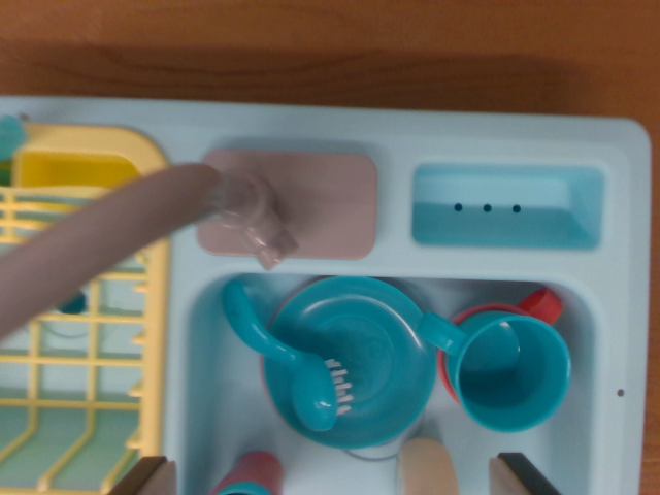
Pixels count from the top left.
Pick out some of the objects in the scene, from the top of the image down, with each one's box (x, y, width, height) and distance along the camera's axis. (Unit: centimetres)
1. light blue toy sink: [0, 98, 651, 397]; 34.7 cm
2. yellow dish rack: [0, 124, 169, 371]; 36.5 cm
3. beige plastic object: [198, 150, 179, 110]; 28.6 cm
4. beige plastic object: [0, 164, 222, 175]; 14.3 cm
5. beige plastic object: [216, 172, 82, 97]; 24.2 cm
6. teal plate: [264, 277, 172, 173]; 36.1 cm
7. red mug: [438, 288, 125, 114]; 33.4 cm
8. teal mug: [416, 310, 155, 122]; 34.8 cm
9. beige plastic object: [397, 437, 63, 58]; 33.2 cm

